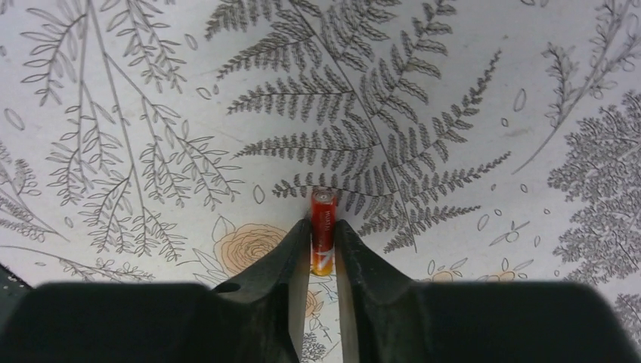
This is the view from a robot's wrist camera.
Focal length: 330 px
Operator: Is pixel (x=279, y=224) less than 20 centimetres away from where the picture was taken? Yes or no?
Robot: Yes
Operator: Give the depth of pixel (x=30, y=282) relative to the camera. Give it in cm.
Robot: Approx. 16.0 centimetres
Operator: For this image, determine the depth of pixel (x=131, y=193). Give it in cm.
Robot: Approx. 13.5 centimetres
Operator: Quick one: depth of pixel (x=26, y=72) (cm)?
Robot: Approx. 10.7 centimetres
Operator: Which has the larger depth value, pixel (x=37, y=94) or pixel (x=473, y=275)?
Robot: Pixel (x=473, y=275)
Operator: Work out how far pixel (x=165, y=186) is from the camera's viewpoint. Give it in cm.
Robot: Approx. 13.4 centimetres
